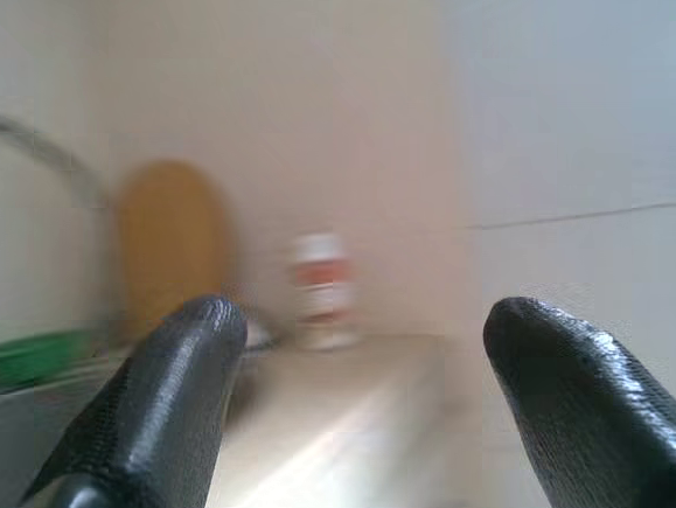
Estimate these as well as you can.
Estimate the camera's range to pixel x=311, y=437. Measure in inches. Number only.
12.3
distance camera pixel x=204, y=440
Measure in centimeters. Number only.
7.5
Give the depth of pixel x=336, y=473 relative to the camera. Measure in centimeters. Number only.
32.6
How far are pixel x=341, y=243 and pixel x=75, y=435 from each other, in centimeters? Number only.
52.9
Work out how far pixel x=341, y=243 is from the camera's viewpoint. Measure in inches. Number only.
23.1
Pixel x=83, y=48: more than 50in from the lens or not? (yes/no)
no
